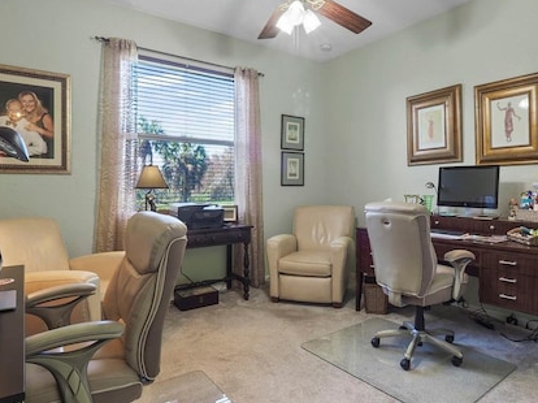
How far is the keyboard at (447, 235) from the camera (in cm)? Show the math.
Edge pixels: (430, 232), (463, 236)
True size ≈ 26.6 cm
Size in the image = √((463 − 430)² + (236 − 232)²) = 33 px
Focal length ≈ 360 px
Depth = focal length × true size / size in the image = 360 × 26.6 / 33 = 290.2 cm
